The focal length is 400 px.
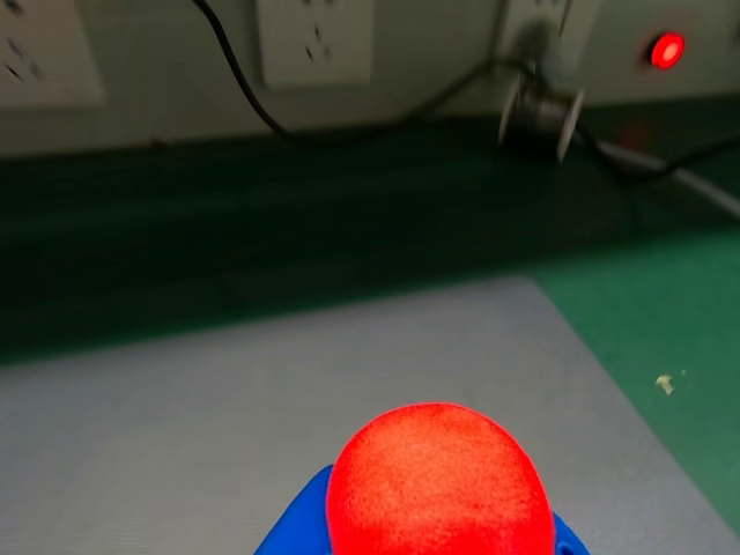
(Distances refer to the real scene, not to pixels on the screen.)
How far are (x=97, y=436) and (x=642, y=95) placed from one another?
58.8 centimetres

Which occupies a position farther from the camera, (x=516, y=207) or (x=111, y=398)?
(x=516, y=207)

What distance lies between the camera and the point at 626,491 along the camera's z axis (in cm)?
15.0

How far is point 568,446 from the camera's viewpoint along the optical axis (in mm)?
164

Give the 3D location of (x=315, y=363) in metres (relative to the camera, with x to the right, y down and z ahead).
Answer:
(-0.026, 0.040, 0.198)

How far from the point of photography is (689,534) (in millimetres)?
138

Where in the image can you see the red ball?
[441, 483]

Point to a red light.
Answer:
(666, 49)

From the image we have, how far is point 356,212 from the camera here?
0.297 metres

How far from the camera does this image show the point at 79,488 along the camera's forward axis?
0.158 metres

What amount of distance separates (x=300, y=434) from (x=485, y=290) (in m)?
0.129

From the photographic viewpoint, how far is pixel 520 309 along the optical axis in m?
0.221

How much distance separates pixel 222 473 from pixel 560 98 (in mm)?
361

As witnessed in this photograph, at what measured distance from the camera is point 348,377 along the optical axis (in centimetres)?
19.2

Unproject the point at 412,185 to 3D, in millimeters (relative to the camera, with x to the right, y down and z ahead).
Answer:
(36, -79, 324)

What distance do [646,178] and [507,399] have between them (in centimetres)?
25.4

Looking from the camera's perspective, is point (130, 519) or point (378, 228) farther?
point (378, 228)

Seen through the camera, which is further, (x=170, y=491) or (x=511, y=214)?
(x=511, y=214)

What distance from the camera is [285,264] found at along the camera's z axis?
0.256 metres
